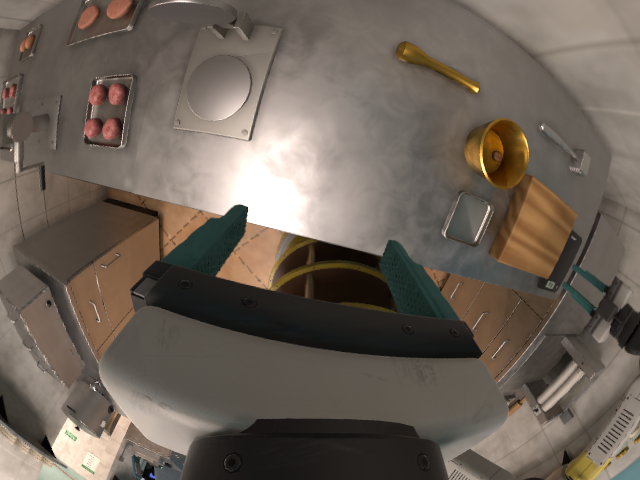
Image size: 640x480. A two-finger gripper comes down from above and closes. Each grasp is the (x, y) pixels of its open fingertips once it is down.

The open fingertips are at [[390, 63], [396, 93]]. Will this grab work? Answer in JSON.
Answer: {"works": false, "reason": "misses"}

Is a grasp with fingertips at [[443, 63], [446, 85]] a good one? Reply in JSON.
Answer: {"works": true}

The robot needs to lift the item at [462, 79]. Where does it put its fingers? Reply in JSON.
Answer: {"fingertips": [[433, 82], [438, 56]]}

